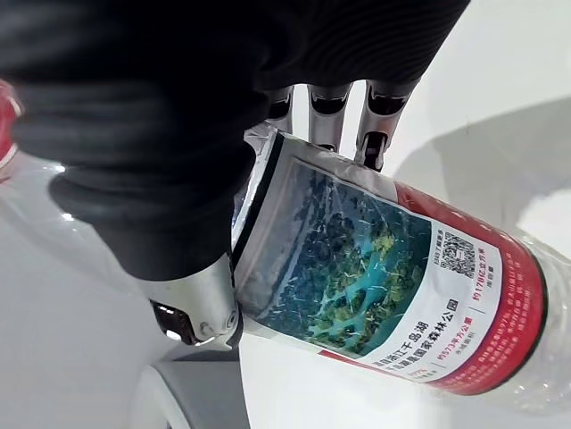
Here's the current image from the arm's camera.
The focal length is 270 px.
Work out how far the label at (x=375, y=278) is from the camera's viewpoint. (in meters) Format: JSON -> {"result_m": 0.087}
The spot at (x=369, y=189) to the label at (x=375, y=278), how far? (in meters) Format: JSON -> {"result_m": 0.029}
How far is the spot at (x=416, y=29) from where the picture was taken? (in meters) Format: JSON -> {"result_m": 0.061}
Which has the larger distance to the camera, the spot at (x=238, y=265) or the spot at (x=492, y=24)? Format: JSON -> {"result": "spot at (x=492, y=24)"}
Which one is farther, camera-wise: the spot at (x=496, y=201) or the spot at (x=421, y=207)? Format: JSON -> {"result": "spot at (x=496, y=201)"}
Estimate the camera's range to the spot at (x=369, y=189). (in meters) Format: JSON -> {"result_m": 0.091}
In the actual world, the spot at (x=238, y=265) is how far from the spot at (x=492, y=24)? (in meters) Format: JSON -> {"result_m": 0.199}
